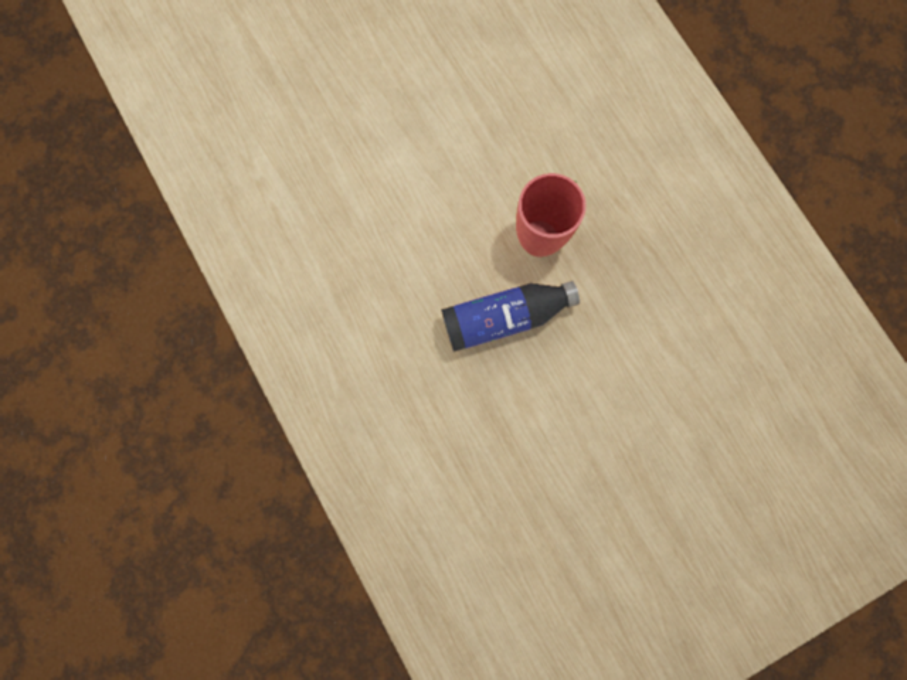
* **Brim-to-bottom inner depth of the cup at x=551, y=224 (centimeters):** 11.0
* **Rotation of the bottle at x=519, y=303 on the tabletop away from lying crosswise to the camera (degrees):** 17
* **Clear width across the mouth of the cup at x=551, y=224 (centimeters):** 6.6
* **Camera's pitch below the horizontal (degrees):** 81
